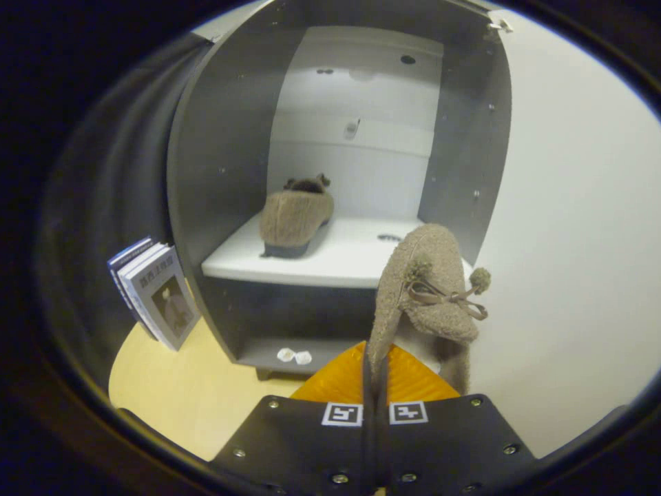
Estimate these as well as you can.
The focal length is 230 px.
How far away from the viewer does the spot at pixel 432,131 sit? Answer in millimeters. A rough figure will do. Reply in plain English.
Along the camera's viewing axis, the spot at pixel 432,131 is 348 mm out.
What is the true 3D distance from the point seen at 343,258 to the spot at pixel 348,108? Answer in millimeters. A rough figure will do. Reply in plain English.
The segment joining the point seen at 343,258 and the spot at pixel 348,108 has a length of 314 mm.
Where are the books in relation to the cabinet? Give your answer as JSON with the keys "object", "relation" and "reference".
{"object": "books", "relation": "to the left of", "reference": "cabinet"}
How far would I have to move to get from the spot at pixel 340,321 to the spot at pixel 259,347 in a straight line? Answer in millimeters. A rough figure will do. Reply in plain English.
The spot at pixel 340,321 and the spot at pixel 259,347 are 164 mm apart.
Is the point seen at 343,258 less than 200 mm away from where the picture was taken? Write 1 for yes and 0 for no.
0
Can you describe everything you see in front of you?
I see a dark grey cabinet with a white shelf, and a fuzzy brown shoe is sitting on that shelf. My gripper, with orange fingers and black-and-white markers, is holding a similar brown shoe with a bow. To the left, a few books stand on a light wooden surface beside a dark curtain-like backdrop, and a plain pale wall is on the right.
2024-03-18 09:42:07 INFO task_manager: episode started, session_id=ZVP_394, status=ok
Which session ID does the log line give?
The session ID in the log line is ZVP_394.
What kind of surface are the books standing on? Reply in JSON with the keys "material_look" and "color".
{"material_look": "wood", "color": "light yellowish"}
